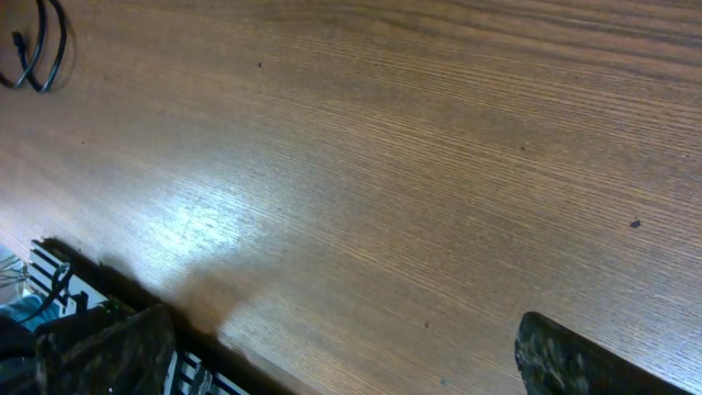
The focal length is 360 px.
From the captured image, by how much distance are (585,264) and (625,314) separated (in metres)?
0.035

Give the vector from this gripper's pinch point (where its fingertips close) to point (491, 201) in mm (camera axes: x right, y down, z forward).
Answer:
(98, -31, 146)

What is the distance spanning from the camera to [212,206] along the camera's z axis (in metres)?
0.353

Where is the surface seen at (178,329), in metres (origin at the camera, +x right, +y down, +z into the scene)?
(-0.183, 0.144, 0.382)

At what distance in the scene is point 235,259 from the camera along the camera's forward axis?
343 millimetres

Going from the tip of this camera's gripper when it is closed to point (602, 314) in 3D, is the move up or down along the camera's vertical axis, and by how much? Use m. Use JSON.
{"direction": "down", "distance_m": 0.037}

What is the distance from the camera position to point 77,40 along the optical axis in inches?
17.39

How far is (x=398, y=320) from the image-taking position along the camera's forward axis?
0.897 ft

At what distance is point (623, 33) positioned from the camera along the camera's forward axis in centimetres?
20.6

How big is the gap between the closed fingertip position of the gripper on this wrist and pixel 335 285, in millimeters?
206

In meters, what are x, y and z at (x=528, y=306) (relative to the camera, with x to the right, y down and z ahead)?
(0.119, 0.073, 0.233)

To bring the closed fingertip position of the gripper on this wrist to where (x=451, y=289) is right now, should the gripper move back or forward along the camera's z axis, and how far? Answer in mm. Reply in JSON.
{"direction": "forward", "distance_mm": 160}

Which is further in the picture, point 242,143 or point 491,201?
point 242,143

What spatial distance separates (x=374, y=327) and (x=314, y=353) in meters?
0.065

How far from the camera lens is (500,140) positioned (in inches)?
9.32

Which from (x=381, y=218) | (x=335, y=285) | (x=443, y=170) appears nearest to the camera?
(x=443, y=170)

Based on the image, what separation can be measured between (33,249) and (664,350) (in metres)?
0.660

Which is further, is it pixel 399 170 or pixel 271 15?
pixel 271 15

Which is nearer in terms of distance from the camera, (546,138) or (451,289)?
(546,138)

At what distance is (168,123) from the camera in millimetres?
376

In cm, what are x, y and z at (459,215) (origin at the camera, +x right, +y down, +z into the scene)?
(7.8, 1.4, 25.0)

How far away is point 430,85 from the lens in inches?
10.06

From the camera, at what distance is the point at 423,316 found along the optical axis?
265 mm

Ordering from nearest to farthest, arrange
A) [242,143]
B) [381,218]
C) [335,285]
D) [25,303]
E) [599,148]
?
[599,148] → [381,218] → [335,285] → [242,143] → [25,303]

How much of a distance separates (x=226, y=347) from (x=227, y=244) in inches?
4.11

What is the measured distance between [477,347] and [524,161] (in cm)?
13.2

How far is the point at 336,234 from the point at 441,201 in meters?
0.090
